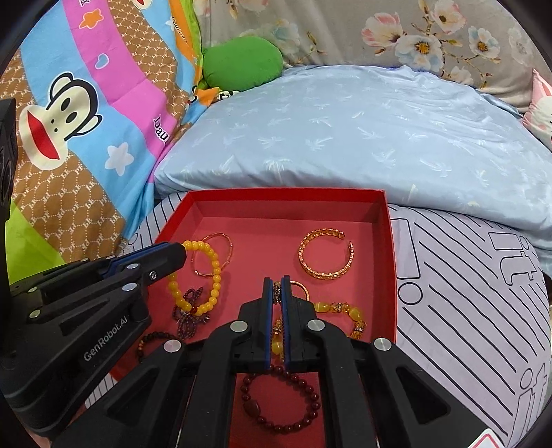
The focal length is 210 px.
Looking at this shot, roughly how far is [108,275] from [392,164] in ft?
1.016

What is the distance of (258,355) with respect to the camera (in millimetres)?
67

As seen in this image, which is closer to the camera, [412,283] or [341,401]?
[341,401]

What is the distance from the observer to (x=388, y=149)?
264mm

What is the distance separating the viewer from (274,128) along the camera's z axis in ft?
1.194

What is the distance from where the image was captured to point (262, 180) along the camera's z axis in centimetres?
28.8

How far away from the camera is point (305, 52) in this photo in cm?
68.0

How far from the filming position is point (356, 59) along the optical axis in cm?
63.9

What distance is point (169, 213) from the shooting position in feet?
1.067

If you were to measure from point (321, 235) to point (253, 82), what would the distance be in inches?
29.34

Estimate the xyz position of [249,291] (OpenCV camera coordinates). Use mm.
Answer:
(-27, 60, 207)

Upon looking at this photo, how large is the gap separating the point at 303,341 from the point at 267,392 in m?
0.111

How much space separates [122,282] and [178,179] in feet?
1.052

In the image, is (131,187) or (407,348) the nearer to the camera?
(407,348)

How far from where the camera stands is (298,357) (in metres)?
0.066

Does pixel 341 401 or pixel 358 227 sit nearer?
pixel 341 401

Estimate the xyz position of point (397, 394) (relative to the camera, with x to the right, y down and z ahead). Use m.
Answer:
(0.035, 0.048, 0.041)
